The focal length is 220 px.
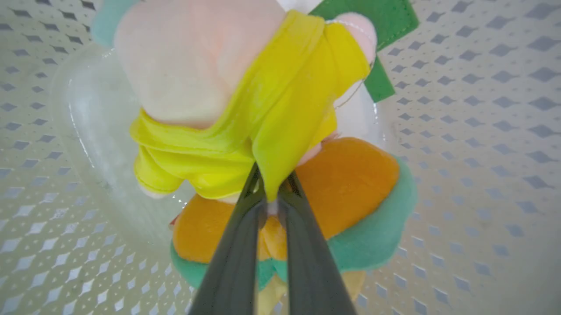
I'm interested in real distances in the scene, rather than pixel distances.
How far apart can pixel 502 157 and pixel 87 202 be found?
27.0 centimetres

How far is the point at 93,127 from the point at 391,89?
237mm

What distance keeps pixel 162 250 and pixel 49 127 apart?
127 mm

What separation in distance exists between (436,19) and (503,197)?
0.103 meters

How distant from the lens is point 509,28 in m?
0.087

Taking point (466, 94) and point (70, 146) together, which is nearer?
point (466, 94)

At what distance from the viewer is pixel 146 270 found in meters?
0.165

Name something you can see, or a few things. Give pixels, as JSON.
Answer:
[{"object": "plush", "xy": [280, 100]}]

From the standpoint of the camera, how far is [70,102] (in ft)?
0.512

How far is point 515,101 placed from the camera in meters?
0.093

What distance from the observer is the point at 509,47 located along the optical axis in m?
0.089

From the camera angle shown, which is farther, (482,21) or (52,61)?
(52,61)

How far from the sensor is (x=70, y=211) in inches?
5.84

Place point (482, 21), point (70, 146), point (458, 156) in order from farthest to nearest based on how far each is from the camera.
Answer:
point (70, 146) > point (458, 156) > point (482, 21)

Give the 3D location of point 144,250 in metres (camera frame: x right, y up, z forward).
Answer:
(-0.112, -0.084, 0.178)

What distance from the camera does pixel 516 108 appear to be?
0.308ft

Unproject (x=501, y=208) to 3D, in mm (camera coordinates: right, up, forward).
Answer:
(117, -30, 106)

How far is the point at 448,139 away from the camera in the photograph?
0.130 m
